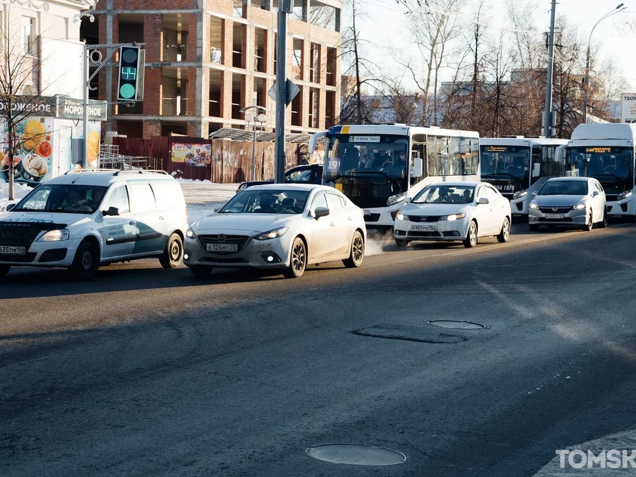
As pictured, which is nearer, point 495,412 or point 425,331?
point 495,412

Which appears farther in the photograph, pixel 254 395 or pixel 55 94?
pixel 55 94

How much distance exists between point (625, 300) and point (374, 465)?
8602 millimetres

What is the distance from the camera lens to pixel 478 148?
31.7 metres

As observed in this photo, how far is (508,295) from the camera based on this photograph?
534 inches

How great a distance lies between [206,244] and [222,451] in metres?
9.21

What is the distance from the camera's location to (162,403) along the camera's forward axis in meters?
7.00

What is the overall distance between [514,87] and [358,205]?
48.0 meters

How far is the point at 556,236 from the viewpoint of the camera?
26238mm

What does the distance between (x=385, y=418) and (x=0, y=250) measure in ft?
31.0

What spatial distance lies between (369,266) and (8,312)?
25.7 feet

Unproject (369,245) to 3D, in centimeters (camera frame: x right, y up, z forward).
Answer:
(124, -16, 2347)

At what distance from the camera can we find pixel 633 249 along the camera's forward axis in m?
22.2

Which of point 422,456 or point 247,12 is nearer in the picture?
point 422,456

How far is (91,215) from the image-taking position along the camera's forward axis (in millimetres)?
15381

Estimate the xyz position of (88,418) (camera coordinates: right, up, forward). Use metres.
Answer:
(-1.53, -1.20, 6.51)

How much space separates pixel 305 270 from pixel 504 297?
4.40 metres

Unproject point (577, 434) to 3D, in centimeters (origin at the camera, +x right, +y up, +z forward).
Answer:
(172, -130, 647)

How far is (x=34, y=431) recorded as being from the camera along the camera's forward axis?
6.14m

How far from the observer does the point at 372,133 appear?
2569 cm

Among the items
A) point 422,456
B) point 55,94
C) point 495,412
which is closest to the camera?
point 422,456

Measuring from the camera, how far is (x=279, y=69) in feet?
83.1

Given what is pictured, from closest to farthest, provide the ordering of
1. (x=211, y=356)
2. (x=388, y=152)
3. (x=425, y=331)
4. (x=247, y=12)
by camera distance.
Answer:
(x=211, y=356), (x=425, y=331), (x=388, y=152), (x=247, y=12)
